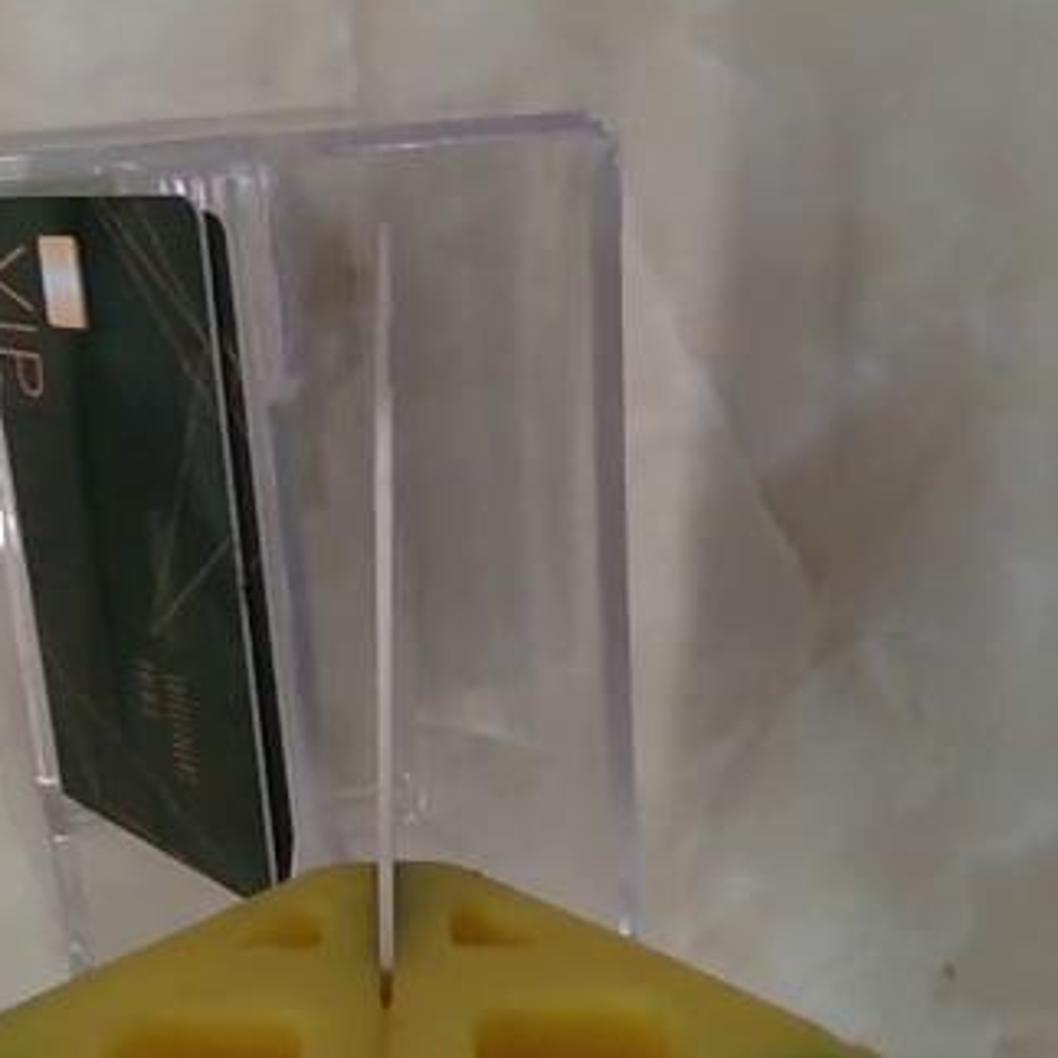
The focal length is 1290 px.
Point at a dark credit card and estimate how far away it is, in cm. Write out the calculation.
Pixel: (149, 532)
Edge pixels: (92, 198), (185, 863)
Size in pixels = sqrt((185 - 92)^2 + (863 - 198)^2) = 671 px
Actual size ≈ 8.4 cm
Depth = focal length * actual size / size in pixels = 1290 * 8.4 / 671 = 16.1 cm
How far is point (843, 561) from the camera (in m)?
0.20
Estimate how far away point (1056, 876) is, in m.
0.22
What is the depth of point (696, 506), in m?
0.20
